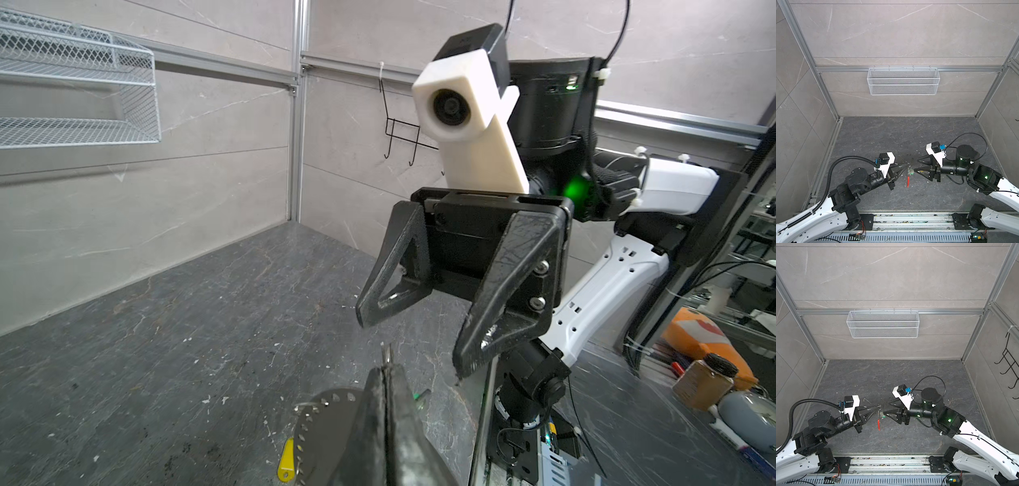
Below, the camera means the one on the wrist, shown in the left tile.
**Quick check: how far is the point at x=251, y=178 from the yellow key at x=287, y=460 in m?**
0.663 m.

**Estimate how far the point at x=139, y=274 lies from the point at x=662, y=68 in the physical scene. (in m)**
1.110 m.

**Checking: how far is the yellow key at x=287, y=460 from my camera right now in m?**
0.353 m.

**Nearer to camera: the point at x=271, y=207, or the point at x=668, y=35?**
The point at x=668, y=35.

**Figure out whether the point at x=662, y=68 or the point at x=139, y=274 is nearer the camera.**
The point at x=662, y=68.

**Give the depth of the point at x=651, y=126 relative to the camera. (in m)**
0.504 m.

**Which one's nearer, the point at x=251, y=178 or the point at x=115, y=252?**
The point at x=115, y=252.

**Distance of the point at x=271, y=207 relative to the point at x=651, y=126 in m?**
0.961 m.

